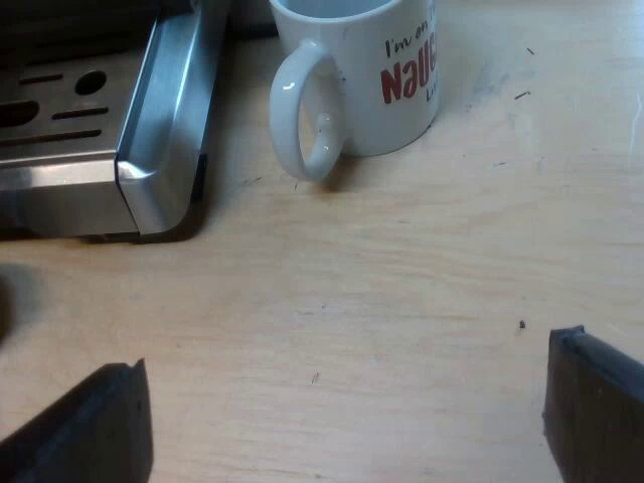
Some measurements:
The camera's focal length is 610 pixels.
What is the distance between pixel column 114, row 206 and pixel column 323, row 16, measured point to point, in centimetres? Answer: 15 cm.
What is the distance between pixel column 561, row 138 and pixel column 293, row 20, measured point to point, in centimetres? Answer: 16 cm.
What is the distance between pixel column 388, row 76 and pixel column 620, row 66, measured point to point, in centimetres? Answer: 15 cm.
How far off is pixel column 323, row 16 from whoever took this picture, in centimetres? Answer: 34 cm.
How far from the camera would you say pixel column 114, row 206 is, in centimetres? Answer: 33 cm.
